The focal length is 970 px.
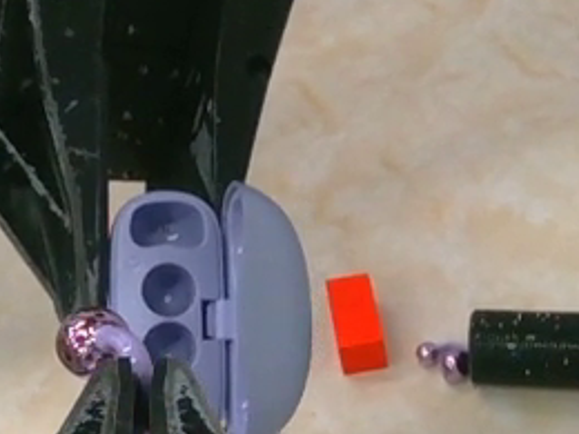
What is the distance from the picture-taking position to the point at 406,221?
2.001ft

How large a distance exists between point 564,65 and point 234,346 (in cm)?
53.4

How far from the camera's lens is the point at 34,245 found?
26.8 cm

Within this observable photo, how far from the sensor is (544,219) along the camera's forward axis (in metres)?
0.593

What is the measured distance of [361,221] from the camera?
2.020 feet

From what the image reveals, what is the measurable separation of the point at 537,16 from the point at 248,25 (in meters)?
0.526

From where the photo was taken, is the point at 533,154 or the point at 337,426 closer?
the point at 337,426

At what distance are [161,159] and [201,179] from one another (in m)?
0.031

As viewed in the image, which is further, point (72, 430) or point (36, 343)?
point (36, 343)

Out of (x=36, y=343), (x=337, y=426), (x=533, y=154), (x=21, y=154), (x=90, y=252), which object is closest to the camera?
(x=90, y=252)

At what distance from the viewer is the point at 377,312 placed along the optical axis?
1.838ft

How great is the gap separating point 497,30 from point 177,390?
0.654 meters

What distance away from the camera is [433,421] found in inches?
19.84

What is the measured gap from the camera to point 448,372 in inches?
20.28

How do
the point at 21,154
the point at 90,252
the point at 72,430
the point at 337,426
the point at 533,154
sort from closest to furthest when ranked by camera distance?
the point at 72,430, the point at 90,252, the point at 21,154, the point at 337,426, the point at 533,154

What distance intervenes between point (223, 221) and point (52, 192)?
5.7cm

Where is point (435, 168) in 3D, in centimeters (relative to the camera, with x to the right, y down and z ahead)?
(9.2, -3.1, 63.9)

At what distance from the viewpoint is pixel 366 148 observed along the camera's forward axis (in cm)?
66.3

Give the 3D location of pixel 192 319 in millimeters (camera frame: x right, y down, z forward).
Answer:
(-23, 24, 224)

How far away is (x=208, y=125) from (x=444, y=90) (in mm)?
456

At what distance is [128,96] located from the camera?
28.3 centimetres

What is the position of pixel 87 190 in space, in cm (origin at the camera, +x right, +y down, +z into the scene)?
(-5.1, -0.7, 24.0)
